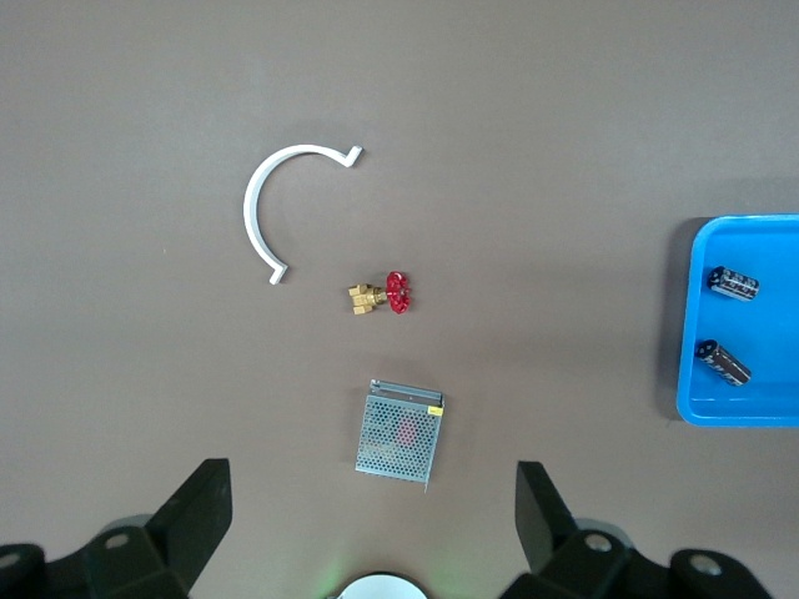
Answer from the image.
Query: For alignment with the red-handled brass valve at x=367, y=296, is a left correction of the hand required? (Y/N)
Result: Y.
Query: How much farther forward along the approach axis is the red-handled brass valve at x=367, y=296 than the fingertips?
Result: It's 44.4 cm.
